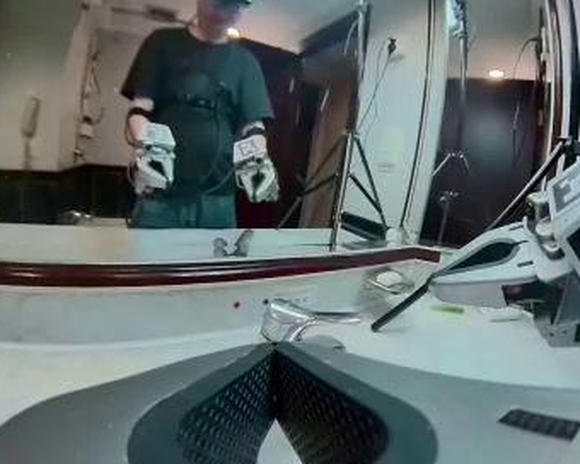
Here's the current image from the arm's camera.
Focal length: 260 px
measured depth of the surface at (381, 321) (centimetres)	47.9
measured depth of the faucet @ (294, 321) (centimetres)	31.0
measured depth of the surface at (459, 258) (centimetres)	24.4
